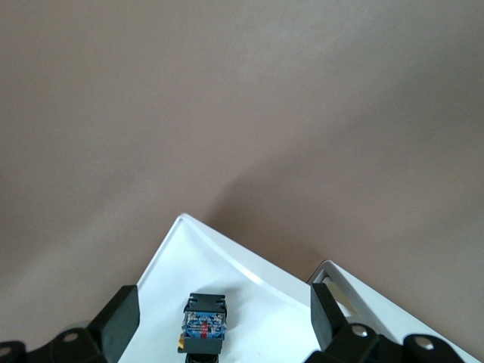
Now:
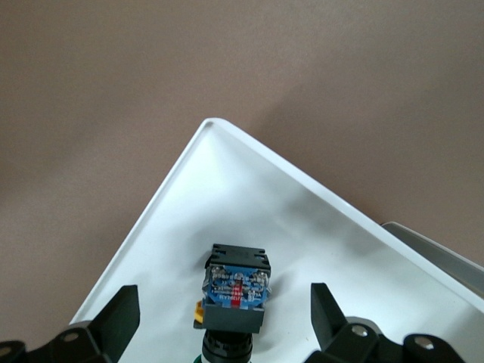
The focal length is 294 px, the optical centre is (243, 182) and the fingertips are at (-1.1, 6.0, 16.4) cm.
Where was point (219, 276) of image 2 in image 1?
[192, 319]
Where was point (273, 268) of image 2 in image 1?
[229, 310]
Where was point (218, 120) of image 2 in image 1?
[187, 216]
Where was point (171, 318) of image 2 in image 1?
[164, 345]
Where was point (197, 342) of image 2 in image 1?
[181, 361]
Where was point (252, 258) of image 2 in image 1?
[214, 304]
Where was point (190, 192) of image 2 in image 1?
[173, 261]
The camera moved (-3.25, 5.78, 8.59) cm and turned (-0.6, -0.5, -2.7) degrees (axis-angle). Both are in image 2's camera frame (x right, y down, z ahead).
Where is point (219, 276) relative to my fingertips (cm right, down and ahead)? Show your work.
In image 1: (192, 319)
Lens distortion: small
With the camera's turn undone = (192, 319) rotated by (0.6, 0.5, 2.7) degrees = (189, 313)
Disparity in y = 313 - 276 = 37 px
Pixels from centre = 313 - 182 = 131 px
Depth = (focal length * move down - pixels from centre * move ahead) / disparity = (294 * 5.78 - 131 * 8.59) / 37 = (1699.32 - 1125.29) / 37 = 574.03 / 37 = 15.5 cm
Right of the camera = (x - centre x) * depth / focal length = (219 - 243) * 15.5 / 294 = -1.3 cm
Down from the camera = (y - centre y) * depth / focal length = (276 - 182) * 15.5 / 294 = 5.0 cm
From the fingertips = (right, down, depth) - fingertips = (-1.3, 5.0, 15.5) - (-1.1, 6.0, 16.4) = (-0.2, -1.0, -0.9) cm
Is that point where the fingertips would close? maybe
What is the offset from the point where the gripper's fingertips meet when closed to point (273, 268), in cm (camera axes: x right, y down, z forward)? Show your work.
In image 1: (229, 310)
Lens distortion: small
With the camera's turn undone = (229, 310) rotated by (0.6, 0.5, 2.7) degrees = (226, 306)
Disparity in x = 226 - 273 = -47 px
Pixels from centre = 226 - 243 = -17 px
Depth = (focal length * move right - pixels from centre * move ahead) / disparity = (294 * (-3.25) - (-17) * 8.59) / (-47) = (-955.5 - (-146.03)) / (-47) = -809.47 / (-47) = 17.2 cm
Right of the camera = (x - centre x) * depth / focal length = (273 - 243) * 17.2 / 294 = 1.8 cm
Down from the camera = (y - centre y) * depth / focal length = (268 - 182) * 17.2 / 294 = 5.0 cm
From the fingertips = (right, down, depth) - fingertips = (1.8, 5.0, 17.2) - (-1.1, 6.0, 16.4) = (2.9, -1.0, 0.8) cm
Is that point where the fingertips would close? maybe
